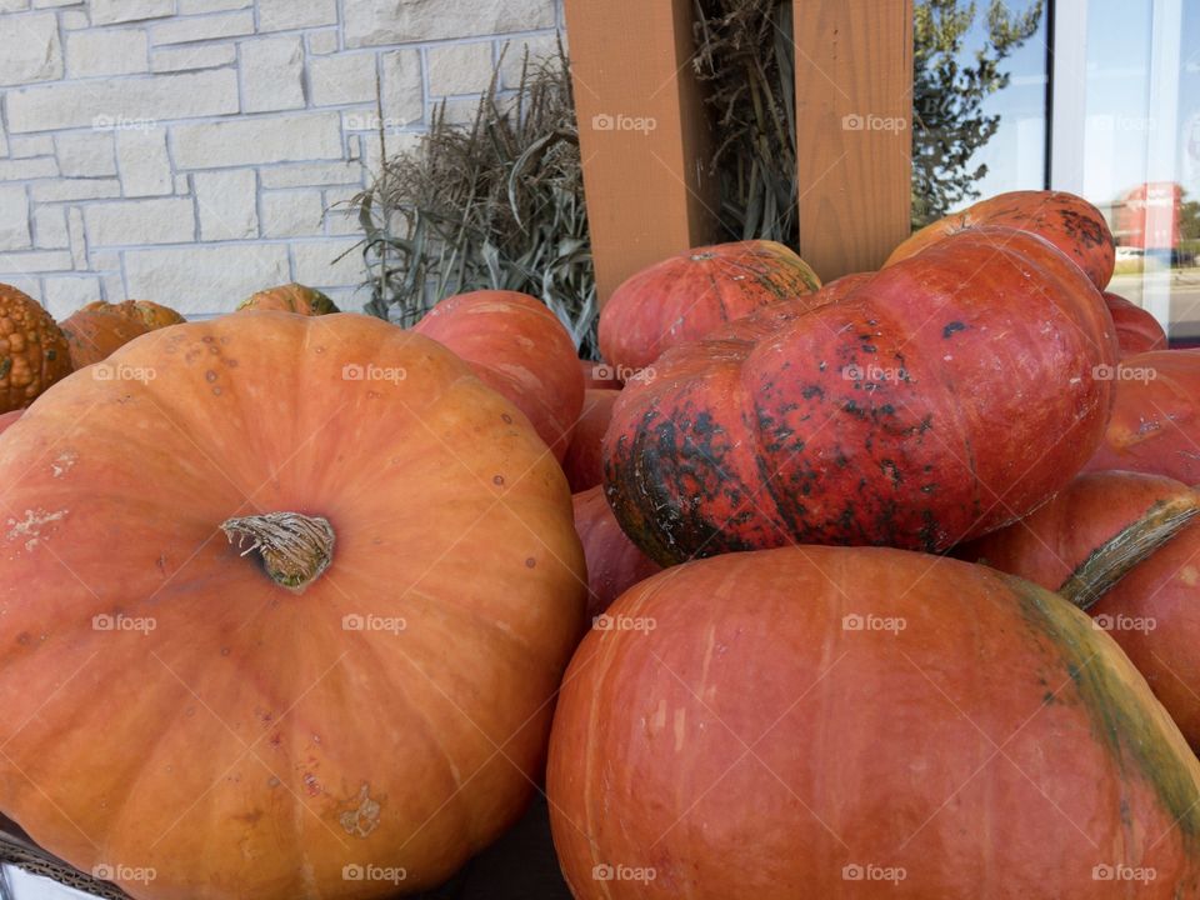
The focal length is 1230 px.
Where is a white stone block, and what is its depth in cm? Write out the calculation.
Pixel: (123, 101)
Endpoints: (10, 111), (235, 91)
Size in the image = √((235 − 10)² + (111 − 91)²) = 226 px
Real size ≈ 40.8 cm
Distance from the camera = focal length × real size / size in the image = 1230 × 40.8 / 226 = 222.1 cm
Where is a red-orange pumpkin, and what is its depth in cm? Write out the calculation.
Pixel: (870, 409)
Endpoints: (608, 488), (1110, 338)
Size in the image = √((1110 − 608)² + (488 − 338)²) = 524 px
Real size ≈ 27.6 cm
Distance from the camera = focal length × real size / size in the image = 1230 × 27.6 / 524 = 64.8 cm
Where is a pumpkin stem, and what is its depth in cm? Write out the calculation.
Pixel: (286, 545)
Endpoints: (223, 524), (331, 560)
Size in the image = √((331 − 223)² + (560 − 524)²) = 114 px
Real size ≈ 5.9 cm
Distance from the camera = focal length × real size / size in the image = 1230 × 5.9 / 114 = 63.7 cm
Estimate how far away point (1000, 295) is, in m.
0.640
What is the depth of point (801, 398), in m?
0.650
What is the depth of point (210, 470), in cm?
67.4
